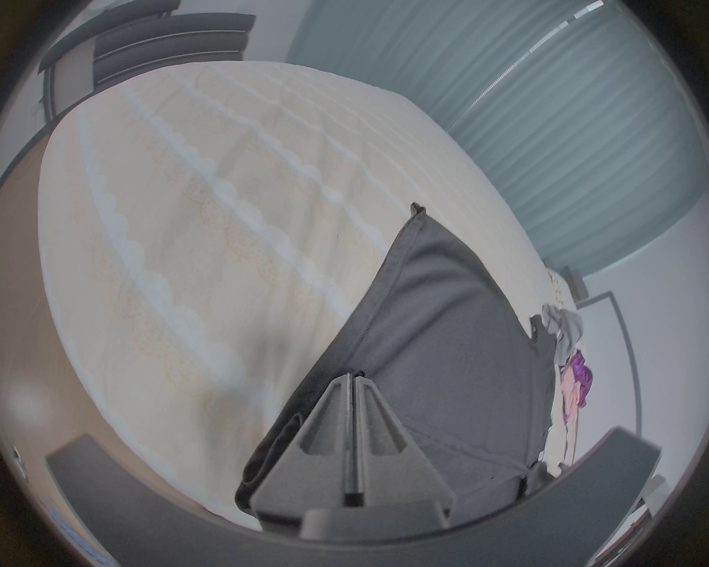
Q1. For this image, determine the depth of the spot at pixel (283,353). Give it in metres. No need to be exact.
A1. The depth is 0.10 metres.

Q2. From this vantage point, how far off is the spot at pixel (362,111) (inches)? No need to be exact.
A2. It's 12 inches away.

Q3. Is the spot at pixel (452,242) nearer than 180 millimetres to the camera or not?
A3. No.

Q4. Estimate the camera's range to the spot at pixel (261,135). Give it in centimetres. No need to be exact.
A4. 15 centimetres from the camera.

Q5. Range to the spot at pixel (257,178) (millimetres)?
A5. 135 millimetres, roughly.

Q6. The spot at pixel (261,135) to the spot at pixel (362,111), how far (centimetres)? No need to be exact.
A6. It's about 28 centimetres.

